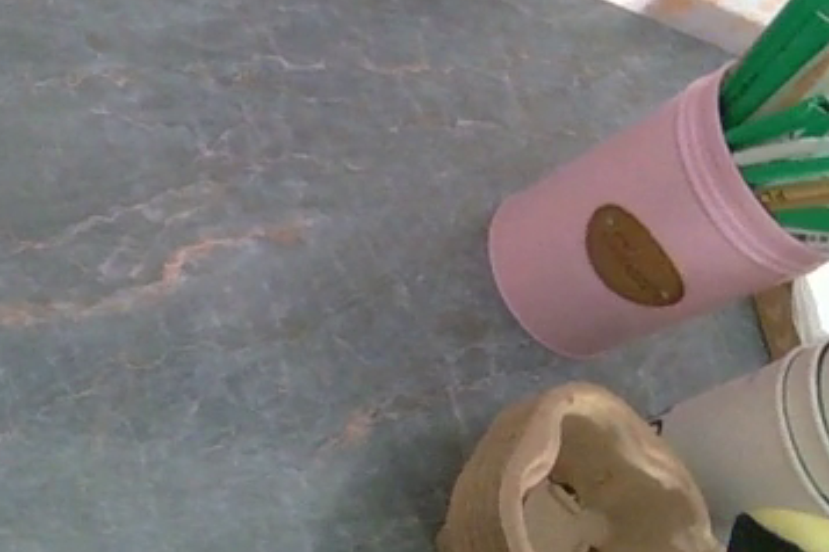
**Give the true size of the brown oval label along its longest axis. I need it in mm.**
55 mm

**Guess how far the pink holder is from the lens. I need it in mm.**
405 mm

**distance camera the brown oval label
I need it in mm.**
436 mm

